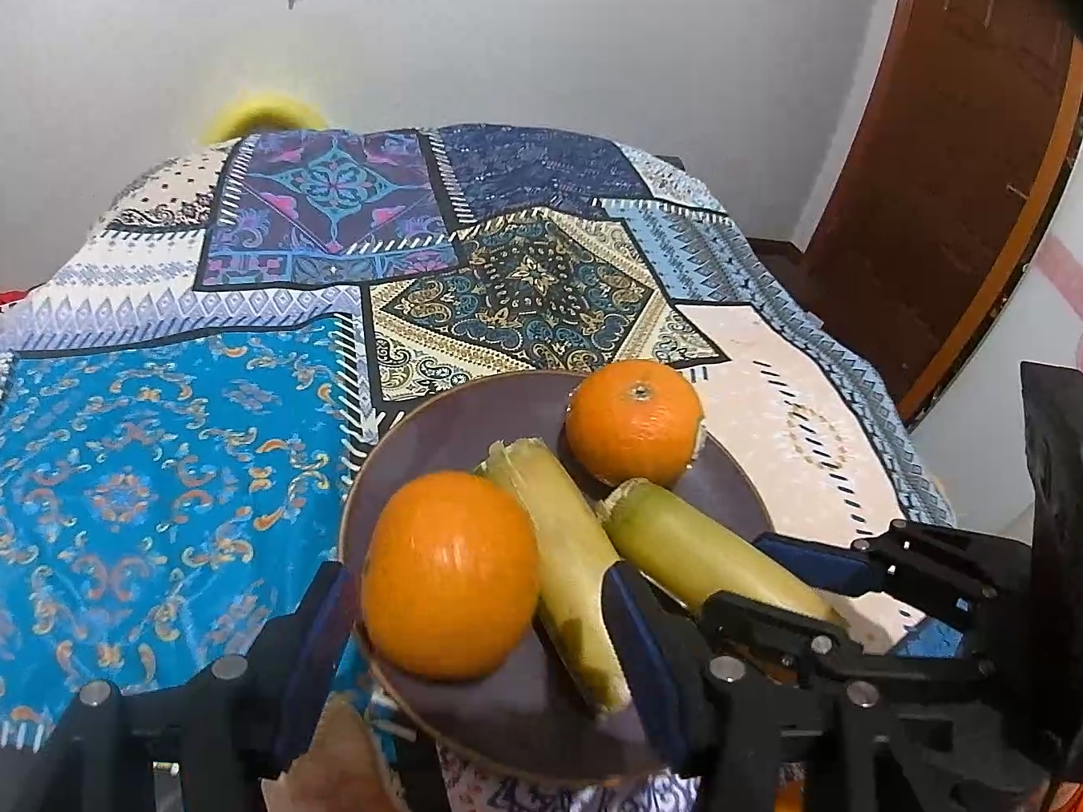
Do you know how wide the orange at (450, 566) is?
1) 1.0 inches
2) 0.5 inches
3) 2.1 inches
3)
